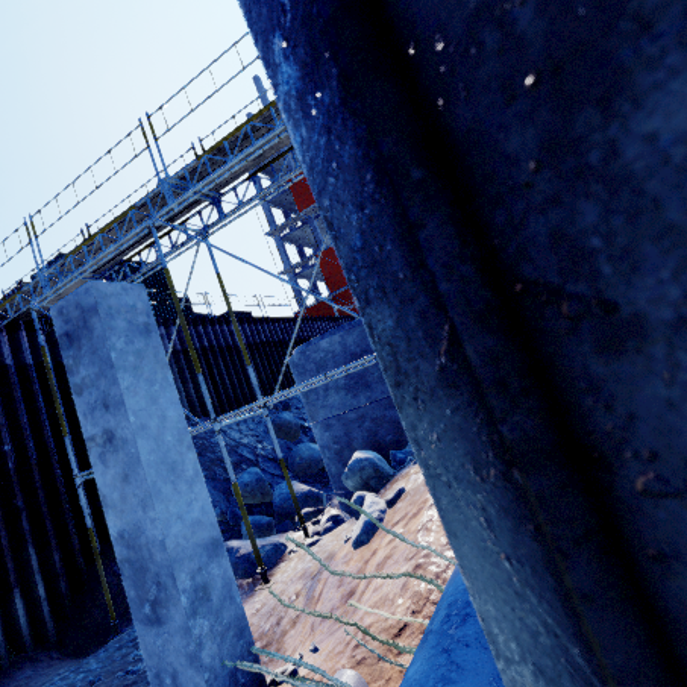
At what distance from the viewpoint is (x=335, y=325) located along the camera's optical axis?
29765mm

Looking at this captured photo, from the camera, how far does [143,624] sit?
3.94 metres

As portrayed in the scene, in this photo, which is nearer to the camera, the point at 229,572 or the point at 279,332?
the point at 229,572

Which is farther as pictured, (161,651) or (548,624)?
(161,651)

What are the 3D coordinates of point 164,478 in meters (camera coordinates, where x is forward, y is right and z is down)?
(4.00, -1.50, 1.11)

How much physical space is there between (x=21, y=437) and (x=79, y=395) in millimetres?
9272

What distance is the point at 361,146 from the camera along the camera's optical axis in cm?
47

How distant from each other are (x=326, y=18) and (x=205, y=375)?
1825cm

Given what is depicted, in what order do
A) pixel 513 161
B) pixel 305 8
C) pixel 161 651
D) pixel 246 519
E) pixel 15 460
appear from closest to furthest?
pixel 513 161, pixel 305 8, pixel 161 651, pixel 246 519, pixel 15 460

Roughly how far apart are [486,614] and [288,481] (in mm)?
9377

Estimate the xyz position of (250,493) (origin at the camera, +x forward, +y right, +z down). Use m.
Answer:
(12.95, -2.50, 3.95)

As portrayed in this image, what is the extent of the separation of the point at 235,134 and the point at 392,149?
8539 mm

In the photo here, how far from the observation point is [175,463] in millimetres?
4155

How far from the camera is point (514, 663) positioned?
1.74ft

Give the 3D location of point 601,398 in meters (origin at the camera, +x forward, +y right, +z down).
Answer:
(0.31, 0.16, 0.03)

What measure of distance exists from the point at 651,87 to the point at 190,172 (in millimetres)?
9562

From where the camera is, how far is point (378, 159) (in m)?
0.45

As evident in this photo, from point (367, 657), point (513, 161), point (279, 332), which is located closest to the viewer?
point (513, 161)

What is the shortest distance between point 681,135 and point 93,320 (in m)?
4.45

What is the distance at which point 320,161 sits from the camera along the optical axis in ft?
1.88

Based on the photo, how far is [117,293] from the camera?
4.25 metres

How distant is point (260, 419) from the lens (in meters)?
18.4

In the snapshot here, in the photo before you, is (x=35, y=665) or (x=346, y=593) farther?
(x=346, y=593)
